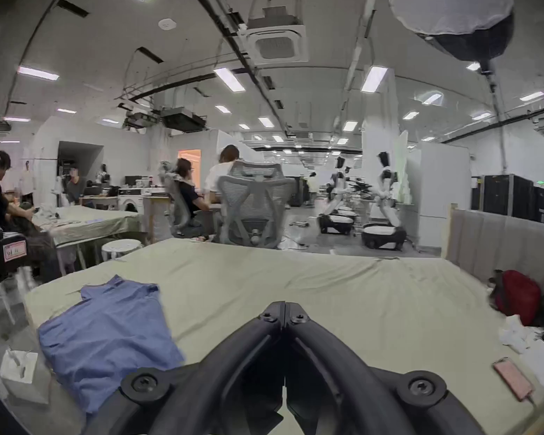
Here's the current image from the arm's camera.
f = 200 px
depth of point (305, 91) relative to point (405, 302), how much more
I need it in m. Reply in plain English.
The range offset of point (305, 91) beyond point (405, 302) is 5.53 metres.
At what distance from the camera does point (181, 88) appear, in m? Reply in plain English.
The camera sees point (181, 88) at a depth of 5.97 metres.
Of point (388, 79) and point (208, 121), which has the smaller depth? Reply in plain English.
Between point (388, 79) and point (208, 121), the one closer to the camera is point (388, 79).
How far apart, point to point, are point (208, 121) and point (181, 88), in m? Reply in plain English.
A straight line from point (208, 121) to point (181, 88) would be 1.72 metres long.
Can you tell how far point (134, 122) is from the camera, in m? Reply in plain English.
The estimated depth of point (134, 122) from the camera is 5.56 metres.
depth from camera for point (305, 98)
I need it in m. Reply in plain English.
The depth of point (305, 98) is 6.48 metres.
